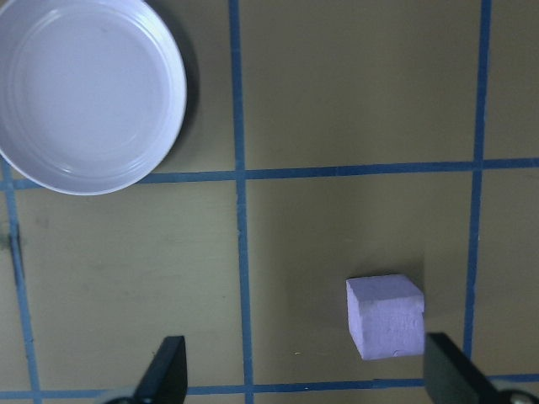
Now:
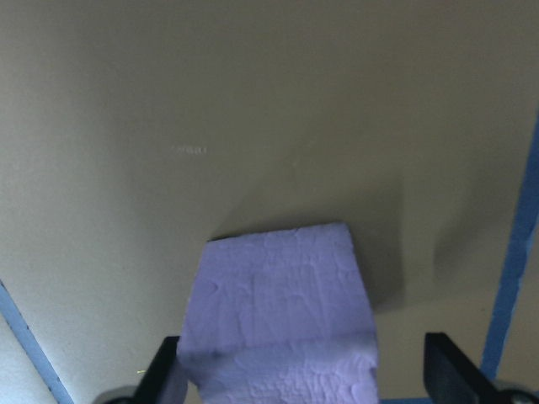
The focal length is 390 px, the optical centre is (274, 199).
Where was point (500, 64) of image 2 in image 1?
[455, 218]
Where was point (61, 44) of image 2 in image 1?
[313, 201]
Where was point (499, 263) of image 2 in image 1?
[464, 296]
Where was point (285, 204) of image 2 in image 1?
[380, 264]
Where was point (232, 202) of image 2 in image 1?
[359, 262]
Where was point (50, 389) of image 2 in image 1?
[245, 363]
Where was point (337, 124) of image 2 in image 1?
[401, 234]
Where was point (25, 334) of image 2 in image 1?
[248, 325]
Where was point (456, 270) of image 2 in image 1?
[447, 299]
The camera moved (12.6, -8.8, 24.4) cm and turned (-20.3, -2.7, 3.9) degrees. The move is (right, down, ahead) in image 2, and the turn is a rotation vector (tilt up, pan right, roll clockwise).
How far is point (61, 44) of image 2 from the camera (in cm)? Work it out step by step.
In image 1: (313, 201)
Lens distortion: small
Without the rotation = (313, 201) rotated by (20.3, 2.7, -3.9) degrees = (330, 53)
Parallax in x = 330 - 61 = 269 px
Pixels from centre = 330 - 274 = 56 px
Depth = (focal length × move right - pixels from centre × move ahead) / parallax = (390 × 12.6 - 56 × 24.4) / 269 = (4914 - 1366.4) / 269 = 3547.6 / 269 = 13.2 cm
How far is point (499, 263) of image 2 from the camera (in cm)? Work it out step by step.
In image 1: (464, 296)
Lens distortion: small
Without the rotation = (464, 296) rotated by (20.3, 2.7, -3.9) degrees = (485, 143)
Parallax in y = 143 - 263 = -120 px
Pixels from centre = 143 - 199 = -56 px
Depth = (focal length × move down - pixels from centre × move ahead) / parallax = (390 × (-8.8) - (-56) × 24.4) / (-120) = (-3432 - (-1366.4)) / (-120) = -2065.6 / (-120) = 17.2 cm
